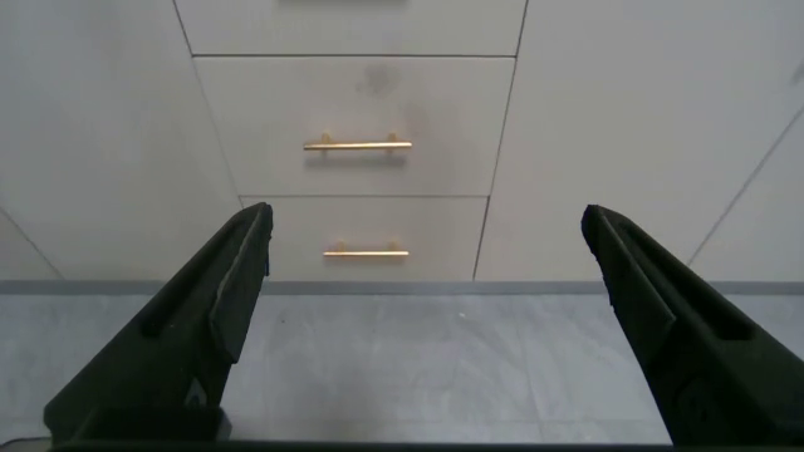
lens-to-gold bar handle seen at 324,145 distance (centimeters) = 60.3
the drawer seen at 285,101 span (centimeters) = 41.0
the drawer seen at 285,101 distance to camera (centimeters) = 56.2
